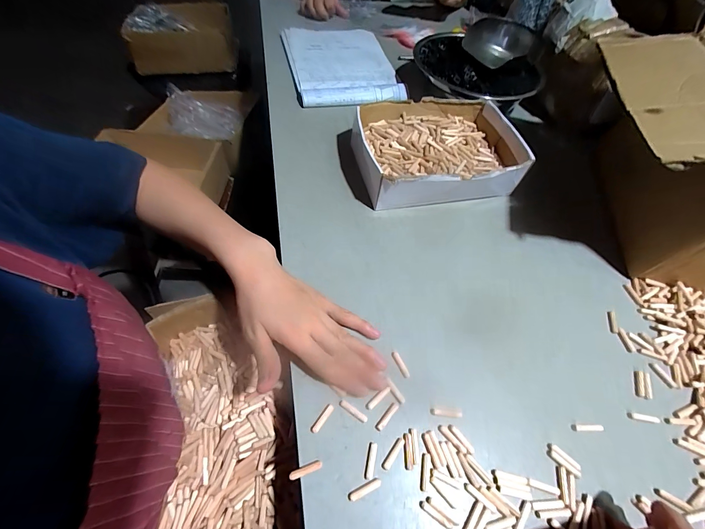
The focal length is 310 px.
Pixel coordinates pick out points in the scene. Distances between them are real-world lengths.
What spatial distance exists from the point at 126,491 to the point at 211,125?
0.97 m

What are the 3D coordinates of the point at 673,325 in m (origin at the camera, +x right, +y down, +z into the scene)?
(0.392, 0.074, 0.383)

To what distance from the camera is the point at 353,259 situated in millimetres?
424

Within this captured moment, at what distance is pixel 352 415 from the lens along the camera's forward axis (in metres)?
0.30

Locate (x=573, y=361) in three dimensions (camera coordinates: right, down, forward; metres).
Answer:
(0.252, 0.110, 0.356)

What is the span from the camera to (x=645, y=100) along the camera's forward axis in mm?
355

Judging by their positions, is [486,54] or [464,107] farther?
[486,54]

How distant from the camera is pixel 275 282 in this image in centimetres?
32.6

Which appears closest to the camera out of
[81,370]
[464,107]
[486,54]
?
[81,370]

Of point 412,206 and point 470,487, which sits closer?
point 470,487

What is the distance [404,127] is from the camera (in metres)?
0.51

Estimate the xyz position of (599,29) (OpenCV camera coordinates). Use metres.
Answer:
(0.412, -0.392, 0.523)

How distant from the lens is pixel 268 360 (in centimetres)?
29.0

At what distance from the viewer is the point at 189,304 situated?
40.8cm

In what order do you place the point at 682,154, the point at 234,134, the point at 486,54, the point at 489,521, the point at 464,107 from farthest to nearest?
1. the point at 234,134
2. the point at 486,54
3. the point at 464,107
4. the point at 682,154
5. the point at 489,521

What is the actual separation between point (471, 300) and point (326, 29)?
72.5 cm

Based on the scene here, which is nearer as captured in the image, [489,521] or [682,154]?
[489,521]

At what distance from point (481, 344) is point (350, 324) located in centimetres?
15.6

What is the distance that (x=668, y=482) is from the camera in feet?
0.97

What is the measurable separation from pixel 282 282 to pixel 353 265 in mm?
120

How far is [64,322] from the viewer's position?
0.692ft

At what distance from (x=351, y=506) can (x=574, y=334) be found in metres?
0.31

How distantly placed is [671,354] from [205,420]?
0.55 metres
